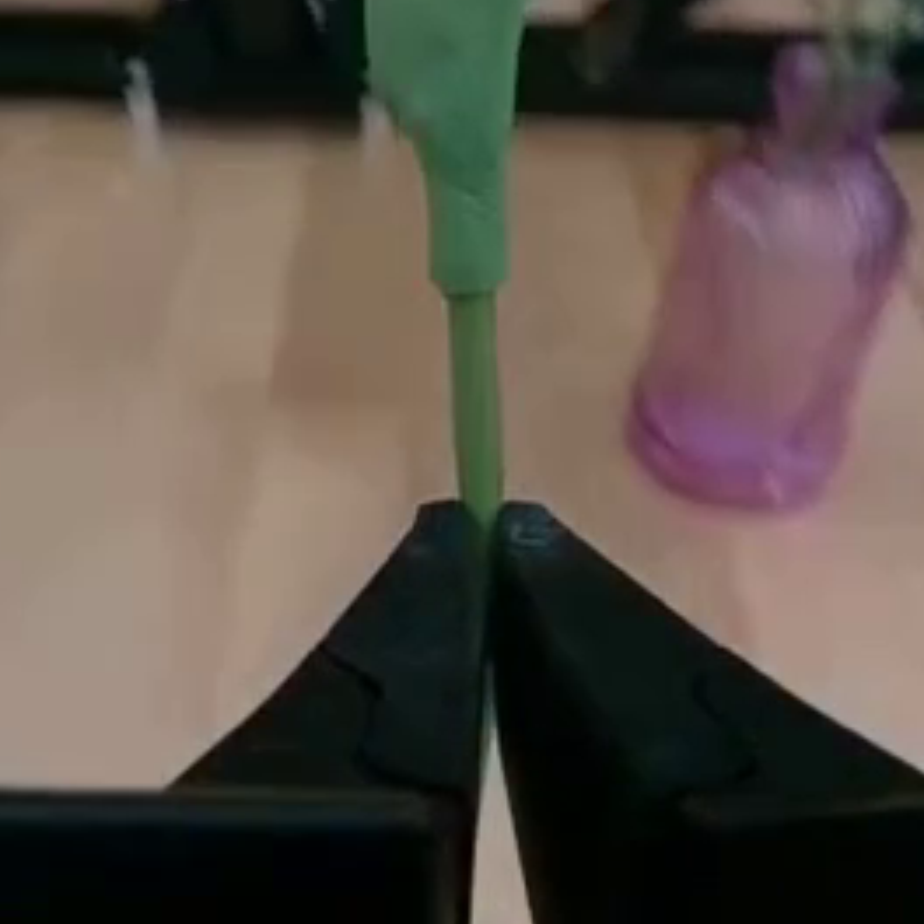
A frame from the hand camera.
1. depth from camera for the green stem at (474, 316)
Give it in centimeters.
11.4 cm
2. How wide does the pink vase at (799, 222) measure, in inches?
2.2 in
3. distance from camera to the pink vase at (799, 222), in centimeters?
29.6 cm
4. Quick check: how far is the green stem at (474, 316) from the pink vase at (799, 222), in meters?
0.214 m
